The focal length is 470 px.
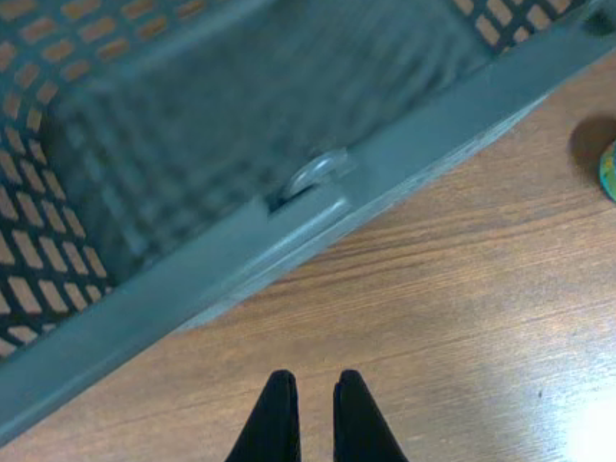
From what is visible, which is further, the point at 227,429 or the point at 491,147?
the point at 491,147

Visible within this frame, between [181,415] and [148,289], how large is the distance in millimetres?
296

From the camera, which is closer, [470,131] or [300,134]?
[470,131]

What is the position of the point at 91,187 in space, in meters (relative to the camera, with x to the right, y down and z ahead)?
(-0.174, -0.035, 0.387)

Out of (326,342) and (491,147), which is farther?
(491,147)

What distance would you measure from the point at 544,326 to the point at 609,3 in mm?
307

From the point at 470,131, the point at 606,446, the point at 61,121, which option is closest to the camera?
the point at 470,131

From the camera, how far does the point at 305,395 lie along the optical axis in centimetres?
36.8

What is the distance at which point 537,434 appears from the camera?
0.351 m

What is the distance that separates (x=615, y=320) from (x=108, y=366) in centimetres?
39.8

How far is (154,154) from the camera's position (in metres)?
0.392

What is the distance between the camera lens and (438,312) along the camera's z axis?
378 mm

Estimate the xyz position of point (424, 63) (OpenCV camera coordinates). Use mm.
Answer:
(102, -146, 401)

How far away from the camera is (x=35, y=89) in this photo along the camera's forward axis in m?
0.371

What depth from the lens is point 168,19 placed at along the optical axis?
1.306 feet

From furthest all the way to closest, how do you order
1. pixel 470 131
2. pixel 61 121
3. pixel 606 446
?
pixel 61 121 > pixel 606 446 > pixel 470 131

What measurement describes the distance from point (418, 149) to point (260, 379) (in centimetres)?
29.6

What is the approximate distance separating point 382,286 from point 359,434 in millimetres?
324

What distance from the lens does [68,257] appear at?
31.9 centimetres

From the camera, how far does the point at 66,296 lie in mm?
288

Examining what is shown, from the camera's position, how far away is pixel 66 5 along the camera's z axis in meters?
0.340

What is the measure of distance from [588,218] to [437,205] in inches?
5.21

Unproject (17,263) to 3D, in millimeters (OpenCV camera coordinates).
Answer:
(-159, 18, 265)
